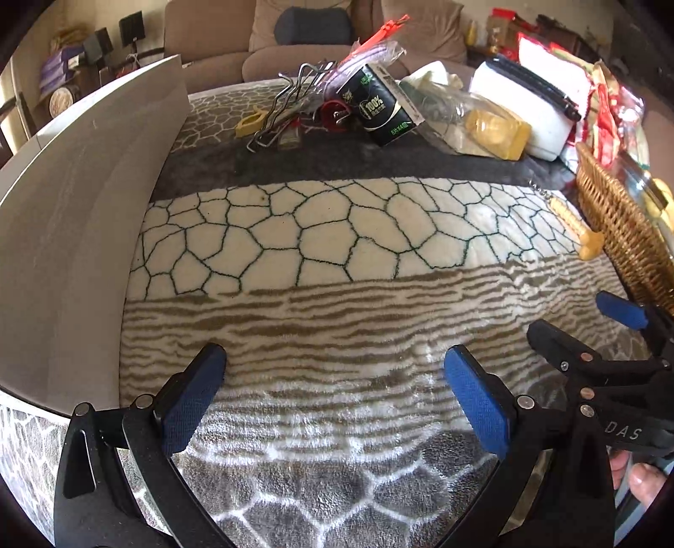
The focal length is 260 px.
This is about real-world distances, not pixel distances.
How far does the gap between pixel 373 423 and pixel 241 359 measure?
0.065 meters

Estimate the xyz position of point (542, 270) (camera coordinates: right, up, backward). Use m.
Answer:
(0.154, 0.001, -0.149)

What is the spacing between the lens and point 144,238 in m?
0.150

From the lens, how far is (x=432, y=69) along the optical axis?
0.198 meters

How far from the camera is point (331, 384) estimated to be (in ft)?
0.345

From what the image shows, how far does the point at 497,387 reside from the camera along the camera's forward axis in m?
0.072

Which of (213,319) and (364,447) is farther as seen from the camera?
(213,319)

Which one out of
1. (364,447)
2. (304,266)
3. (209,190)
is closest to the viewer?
(364,447)

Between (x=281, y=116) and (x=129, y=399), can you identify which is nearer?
(x=129, y=399)

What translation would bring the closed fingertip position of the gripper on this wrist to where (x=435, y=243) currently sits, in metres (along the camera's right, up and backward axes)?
(0.064, 0.053, -0.026)

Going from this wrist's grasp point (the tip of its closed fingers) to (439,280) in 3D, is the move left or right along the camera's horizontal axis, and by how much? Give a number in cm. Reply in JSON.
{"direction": "right", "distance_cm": 5.9}

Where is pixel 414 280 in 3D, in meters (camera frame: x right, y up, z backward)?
(0.044, -0.005, -0.139)

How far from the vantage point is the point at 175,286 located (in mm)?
129

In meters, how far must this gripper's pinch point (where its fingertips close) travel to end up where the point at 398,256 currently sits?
0.060

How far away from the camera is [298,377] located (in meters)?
0.106

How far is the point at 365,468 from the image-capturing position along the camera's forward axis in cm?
8.3

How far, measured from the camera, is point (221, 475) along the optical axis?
0.249ft

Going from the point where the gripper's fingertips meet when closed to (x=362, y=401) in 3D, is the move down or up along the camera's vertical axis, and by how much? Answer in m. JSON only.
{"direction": "down", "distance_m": 0.020}

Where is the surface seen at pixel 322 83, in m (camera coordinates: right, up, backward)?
(-0.013, 0.192, -0.215)

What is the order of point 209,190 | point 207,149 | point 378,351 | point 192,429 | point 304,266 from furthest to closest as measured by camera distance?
1. point 207,149
2. point 209,190
3. point 304,266
4. point 378,351
5. point 192,429

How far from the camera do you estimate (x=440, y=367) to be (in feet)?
0.361

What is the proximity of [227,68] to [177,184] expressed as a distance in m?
0.886

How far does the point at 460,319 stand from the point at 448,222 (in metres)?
0.076

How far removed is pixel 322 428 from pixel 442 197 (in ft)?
0.584

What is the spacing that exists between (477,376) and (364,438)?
0.170 ft

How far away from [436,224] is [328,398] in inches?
5.13
